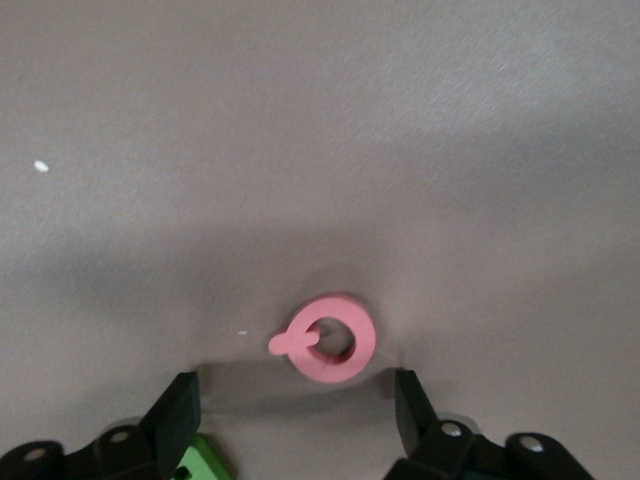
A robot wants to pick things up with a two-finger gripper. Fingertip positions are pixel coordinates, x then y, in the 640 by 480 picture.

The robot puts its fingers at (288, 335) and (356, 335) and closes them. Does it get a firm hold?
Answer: No

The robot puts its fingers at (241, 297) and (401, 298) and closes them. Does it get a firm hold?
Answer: No

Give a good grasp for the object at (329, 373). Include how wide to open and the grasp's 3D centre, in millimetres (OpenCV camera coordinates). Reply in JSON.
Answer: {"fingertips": [[244, 336], [401, 333]], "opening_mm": 60, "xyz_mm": [0, 35, 146]}

